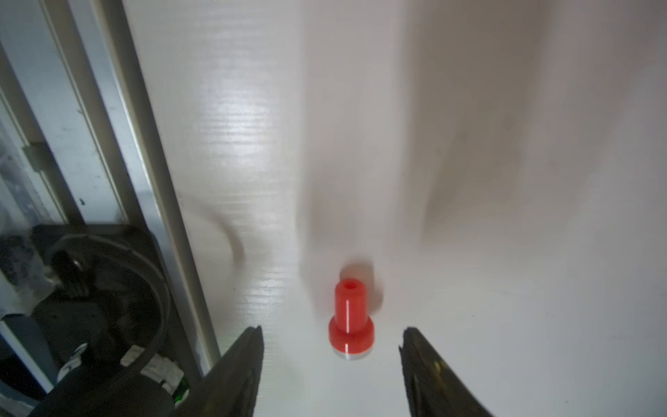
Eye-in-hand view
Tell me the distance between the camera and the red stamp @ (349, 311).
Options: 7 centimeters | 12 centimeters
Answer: 12 centimeters
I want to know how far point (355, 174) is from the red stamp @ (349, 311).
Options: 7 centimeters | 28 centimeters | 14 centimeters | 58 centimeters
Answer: 7 centimeters
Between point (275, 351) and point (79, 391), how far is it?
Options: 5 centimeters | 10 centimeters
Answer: 10 centimeters
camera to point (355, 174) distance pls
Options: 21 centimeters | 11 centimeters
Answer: 11 centimeters
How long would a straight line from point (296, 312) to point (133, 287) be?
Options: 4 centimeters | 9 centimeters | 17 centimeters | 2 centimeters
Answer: 9 centimeters
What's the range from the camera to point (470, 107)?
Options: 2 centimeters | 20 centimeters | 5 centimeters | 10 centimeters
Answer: 10 centimeters
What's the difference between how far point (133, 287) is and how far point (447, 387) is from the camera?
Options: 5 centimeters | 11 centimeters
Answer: 5 centimeters
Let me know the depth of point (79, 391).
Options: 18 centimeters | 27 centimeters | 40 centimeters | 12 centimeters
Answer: 12 centimeters
